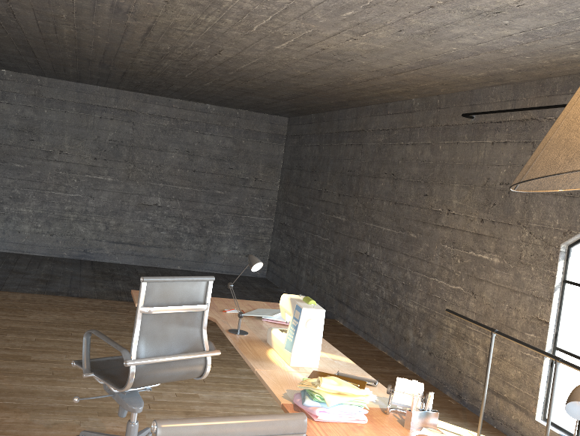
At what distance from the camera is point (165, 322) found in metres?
3.20

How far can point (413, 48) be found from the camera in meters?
4.33

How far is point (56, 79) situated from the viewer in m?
9.41

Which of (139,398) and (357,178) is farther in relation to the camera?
(357,178)

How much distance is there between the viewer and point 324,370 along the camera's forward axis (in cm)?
300

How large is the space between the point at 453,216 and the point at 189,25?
2.75 m

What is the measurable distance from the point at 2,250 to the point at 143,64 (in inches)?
169

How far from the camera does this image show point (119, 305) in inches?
270

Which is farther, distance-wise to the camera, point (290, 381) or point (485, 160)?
point (485, 160)

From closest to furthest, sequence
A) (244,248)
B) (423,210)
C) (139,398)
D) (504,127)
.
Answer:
(139,398) → (504,127) → (423,210) → (244,248)

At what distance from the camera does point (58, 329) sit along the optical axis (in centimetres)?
563

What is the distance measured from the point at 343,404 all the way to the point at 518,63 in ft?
9.55

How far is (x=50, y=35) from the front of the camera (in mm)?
5698

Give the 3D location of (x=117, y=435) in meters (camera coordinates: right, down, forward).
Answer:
(-0.89, 1.12, 3.45)

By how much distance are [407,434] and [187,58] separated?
174 inches

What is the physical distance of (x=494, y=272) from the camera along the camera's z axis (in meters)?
5.10

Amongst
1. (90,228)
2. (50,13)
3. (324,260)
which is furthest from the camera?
(90,228)

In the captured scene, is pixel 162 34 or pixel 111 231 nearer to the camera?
pixel 162 34

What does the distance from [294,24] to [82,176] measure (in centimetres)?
642

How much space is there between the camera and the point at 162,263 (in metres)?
10.2

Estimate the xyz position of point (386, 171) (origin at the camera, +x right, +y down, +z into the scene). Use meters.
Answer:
(1.01, -0.49, 7.01)

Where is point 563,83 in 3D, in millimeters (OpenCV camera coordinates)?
(1871, -923, 4591)

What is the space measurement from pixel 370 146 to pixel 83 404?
14.6 ft
